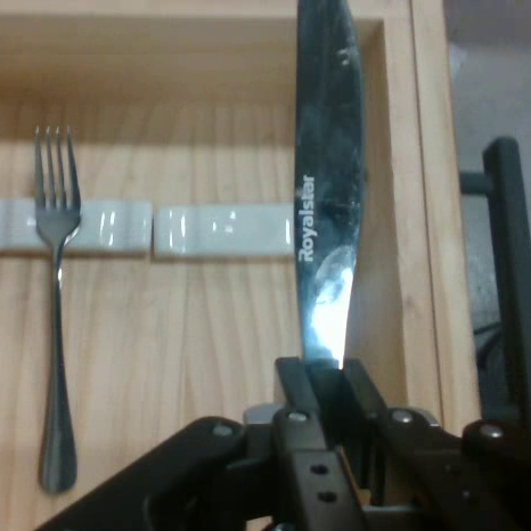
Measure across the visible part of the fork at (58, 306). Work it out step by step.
Real size ≈ 23.1 cm
Endpoints: (56, 129), (62, 491)
Size in pixels = sqrt((62 - 56)^2 + (491 - 129)^2) = 362 px
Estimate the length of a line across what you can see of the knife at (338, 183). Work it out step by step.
Real size ≈ 1.7 cm
Endpoints: (296, 183), (363, 184)
Size in pixels = sqrt((363 - 296)^2 + (184 - 183)^2) = 67 px
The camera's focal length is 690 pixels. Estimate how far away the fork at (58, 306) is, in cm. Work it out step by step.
Distance from the camera = focal length * real size / size in pixels = 690 * 23.1 / 362 = 44.0 cm
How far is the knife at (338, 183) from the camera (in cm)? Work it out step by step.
Distance from the camera = focal length * real size / size in pixels = 690 * 1.7 / 67 = 17.5 cm
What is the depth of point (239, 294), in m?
0.428
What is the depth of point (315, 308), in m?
0.175
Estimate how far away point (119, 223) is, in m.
0.432
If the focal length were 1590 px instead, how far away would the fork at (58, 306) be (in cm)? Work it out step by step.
Distance from the camera = focal length * real size / size in pixels = 1590 * 23.1 / 362 = 101.5 cm
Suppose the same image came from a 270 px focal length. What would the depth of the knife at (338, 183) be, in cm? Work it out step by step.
Distance from the camera = focal length * real size / size in pixels = 270 * 1.7 / 67 = 6.9 cm
